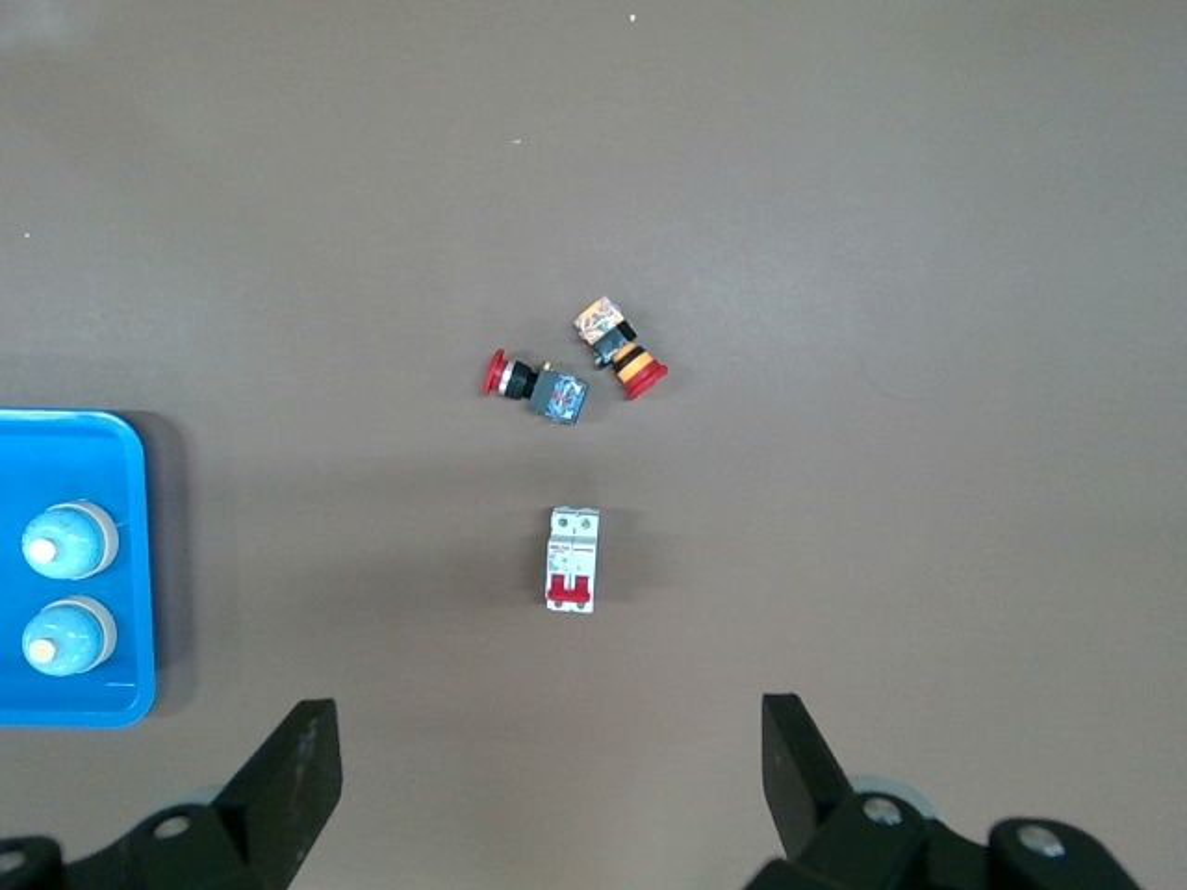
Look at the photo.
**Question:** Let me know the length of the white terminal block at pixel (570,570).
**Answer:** 7.6cm.

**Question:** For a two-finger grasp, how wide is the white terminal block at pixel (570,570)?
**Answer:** 3.5cm.

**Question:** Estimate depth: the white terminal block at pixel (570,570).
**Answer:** 52.9cm.

